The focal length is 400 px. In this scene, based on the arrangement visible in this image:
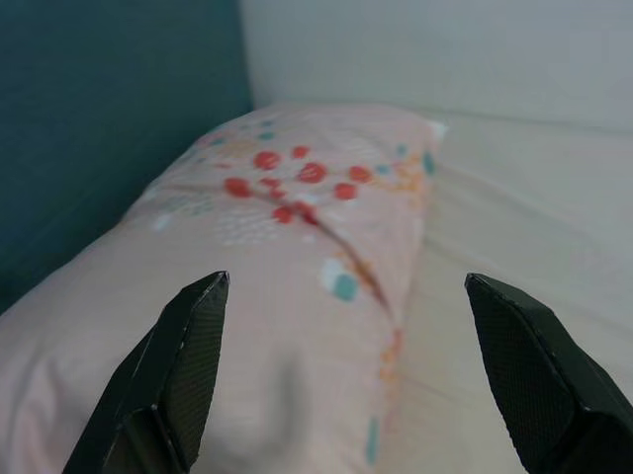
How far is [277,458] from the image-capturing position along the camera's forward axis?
0.226 meters

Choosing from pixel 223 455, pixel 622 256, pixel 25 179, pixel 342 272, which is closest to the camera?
pixel 223 455

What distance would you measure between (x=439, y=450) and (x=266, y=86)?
762mm

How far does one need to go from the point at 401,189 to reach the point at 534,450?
41.1 cm

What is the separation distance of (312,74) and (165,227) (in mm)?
567

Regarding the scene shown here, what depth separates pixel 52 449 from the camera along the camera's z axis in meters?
0.226

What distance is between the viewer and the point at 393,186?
466 millimetres

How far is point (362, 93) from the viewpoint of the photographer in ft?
2.648

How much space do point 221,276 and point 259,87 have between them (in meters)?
0.798

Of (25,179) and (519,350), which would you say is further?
(25,179)

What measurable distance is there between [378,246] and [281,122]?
0.825 ft

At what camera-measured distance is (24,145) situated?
39.8 centimetres

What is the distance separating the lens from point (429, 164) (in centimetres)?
59.4

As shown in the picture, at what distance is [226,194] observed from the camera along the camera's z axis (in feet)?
1.325

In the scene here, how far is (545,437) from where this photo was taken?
0.072 m

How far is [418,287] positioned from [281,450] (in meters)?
0.263

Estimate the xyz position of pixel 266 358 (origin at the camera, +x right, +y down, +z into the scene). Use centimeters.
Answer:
(-3.9, 9.4, 27.1)

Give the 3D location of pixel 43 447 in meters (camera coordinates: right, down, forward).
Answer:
(-0.169, 0.135, 0.228)

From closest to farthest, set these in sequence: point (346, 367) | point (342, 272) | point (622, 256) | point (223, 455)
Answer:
point (223, 455), point (346, 367), point (342, 272), point (622, 256)

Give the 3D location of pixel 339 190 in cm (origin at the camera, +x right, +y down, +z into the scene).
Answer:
(1.9, -3.9, 42.6)

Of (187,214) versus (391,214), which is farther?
(391,214)

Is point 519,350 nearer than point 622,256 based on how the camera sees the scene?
Yes

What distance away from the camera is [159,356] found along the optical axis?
0.238ft
